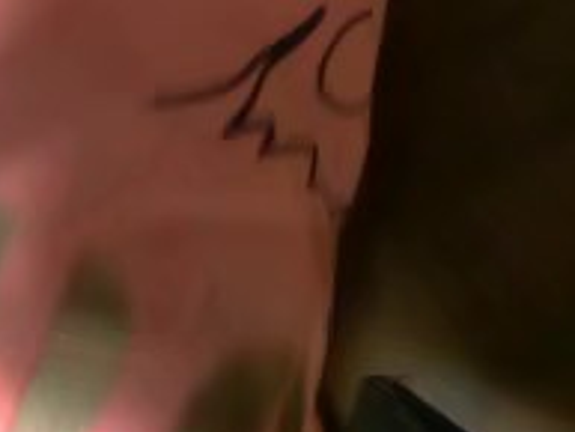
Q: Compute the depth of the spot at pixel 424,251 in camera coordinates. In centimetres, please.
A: 13.1cm
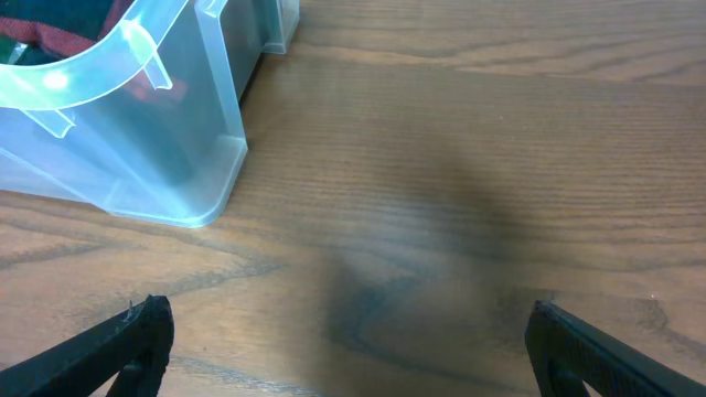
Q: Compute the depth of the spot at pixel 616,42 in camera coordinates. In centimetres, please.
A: 31.1cm
